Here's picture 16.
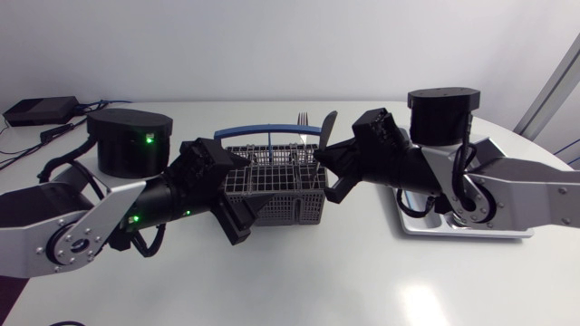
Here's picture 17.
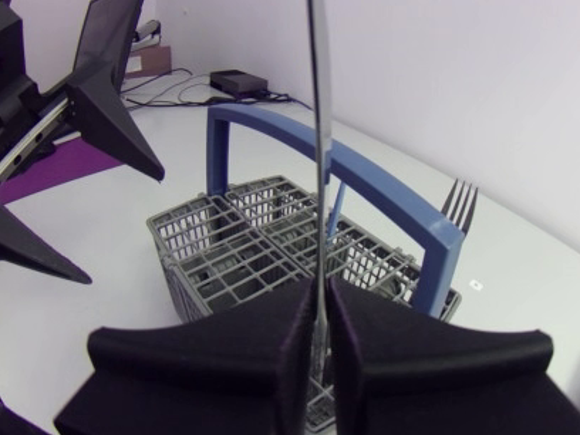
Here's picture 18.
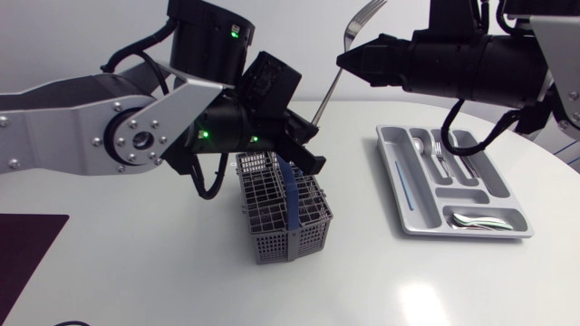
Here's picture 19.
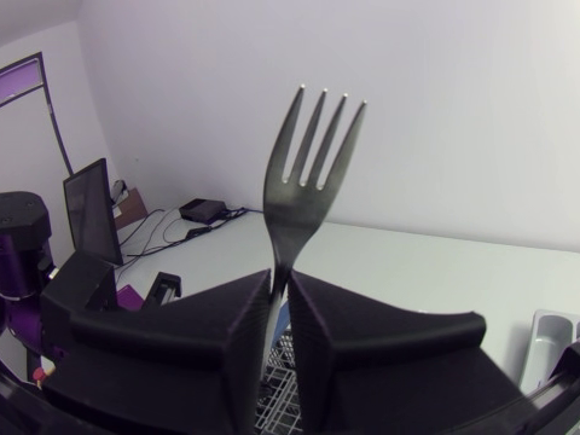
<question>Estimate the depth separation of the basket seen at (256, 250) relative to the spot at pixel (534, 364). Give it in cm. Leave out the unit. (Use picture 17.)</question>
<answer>20.6</answer>
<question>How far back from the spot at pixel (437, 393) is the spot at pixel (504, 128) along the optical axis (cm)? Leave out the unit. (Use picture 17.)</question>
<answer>46.9</answer>
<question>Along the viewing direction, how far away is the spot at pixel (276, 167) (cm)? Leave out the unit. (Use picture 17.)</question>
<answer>60.9</answer>
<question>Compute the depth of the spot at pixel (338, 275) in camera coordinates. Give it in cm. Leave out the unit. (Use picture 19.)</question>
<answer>63.3</answer>
